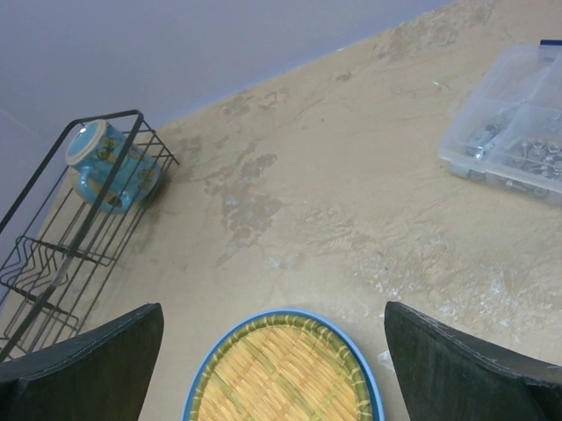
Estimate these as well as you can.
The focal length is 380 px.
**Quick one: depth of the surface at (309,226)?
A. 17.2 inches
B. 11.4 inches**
A. 17.2 inches

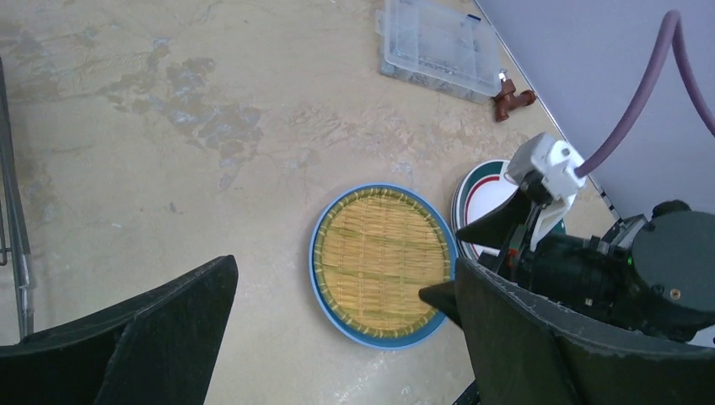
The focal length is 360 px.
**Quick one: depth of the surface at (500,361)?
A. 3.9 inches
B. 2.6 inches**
A. 3.9 inches

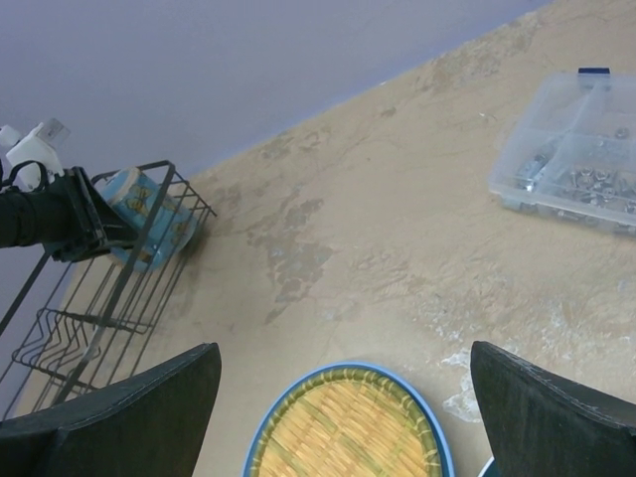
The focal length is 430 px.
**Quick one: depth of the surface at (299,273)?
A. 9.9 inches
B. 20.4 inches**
B. 20.4 inches

